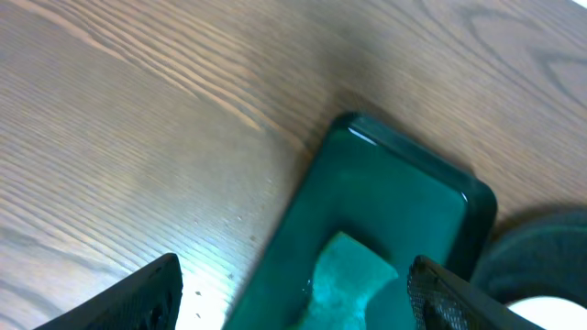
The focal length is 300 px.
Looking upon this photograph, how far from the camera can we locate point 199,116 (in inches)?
12.00

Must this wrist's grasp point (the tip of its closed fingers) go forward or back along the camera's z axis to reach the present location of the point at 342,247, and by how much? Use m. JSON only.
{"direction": "forward", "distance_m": 0.185}

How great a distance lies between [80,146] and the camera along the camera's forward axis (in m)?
0.287

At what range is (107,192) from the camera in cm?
28.4

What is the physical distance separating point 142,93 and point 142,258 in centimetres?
16.2

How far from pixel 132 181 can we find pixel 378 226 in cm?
25.0

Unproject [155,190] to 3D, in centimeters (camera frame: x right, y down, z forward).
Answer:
(-13.7, 2.4, 29.0)

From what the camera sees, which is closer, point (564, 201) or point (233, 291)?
point (233, 291)

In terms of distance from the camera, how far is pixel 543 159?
0.347 metres

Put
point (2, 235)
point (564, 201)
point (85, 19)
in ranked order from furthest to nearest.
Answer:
point (564, 201), point (85, 19), point (2, 235)

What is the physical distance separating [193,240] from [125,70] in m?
0.187

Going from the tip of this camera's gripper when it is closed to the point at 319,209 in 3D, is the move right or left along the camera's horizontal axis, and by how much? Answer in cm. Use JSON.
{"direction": "right", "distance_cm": 2.5}

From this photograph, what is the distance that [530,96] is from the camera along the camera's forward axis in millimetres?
356

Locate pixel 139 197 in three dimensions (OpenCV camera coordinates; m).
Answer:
(-0.151, 0.031, 0.287)

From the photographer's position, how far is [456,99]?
1.129ft

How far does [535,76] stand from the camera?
1.182ft

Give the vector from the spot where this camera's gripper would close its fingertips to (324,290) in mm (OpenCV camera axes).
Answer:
(28, 83, 184)

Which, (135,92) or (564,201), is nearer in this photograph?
(135,92)

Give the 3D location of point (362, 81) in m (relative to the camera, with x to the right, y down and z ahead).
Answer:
(0.075, -0.094, 0.333)

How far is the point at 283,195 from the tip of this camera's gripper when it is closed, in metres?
0.209

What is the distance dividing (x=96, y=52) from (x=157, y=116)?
92 mm

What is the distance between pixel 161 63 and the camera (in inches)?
12.11

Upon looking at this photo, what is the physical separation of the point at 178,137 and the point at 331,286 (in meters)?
0.208

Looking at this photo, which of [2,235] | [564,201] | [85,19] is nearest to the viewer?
[2,235]

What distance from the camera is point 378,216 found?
0.310 metres

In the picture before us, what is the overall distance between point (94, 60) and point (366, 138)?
0.291 meters
